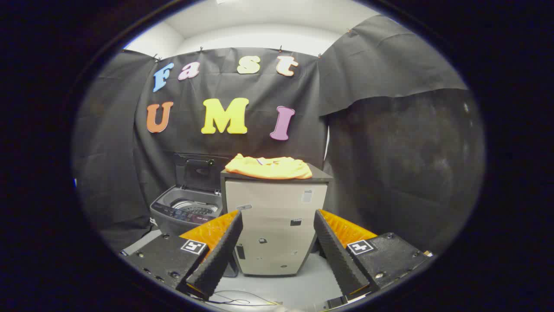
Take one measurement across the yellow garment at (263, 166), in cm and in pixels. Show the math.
Physical size ≈ 28.8 cm
Edge pixels: (227, 164), (310, 170)
Size in pixels = √((310 - 227)² + (170 - 164)²) = 83 px
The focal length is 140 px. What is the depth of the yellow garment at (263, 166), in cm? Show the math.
Depth = focal length × physical size / size in pixels = 140 × 28.8 / 83 = 48.6 cm
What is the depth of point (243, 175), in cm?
43.0
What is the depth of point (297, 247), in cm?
52.6
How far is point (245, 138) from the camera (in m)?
1.001
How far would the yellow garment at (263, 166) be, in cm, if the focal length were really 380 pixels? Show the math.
Depth = focal length × physical size / size in pixels = 380 × 28.8 / 83 = 131.9 cm
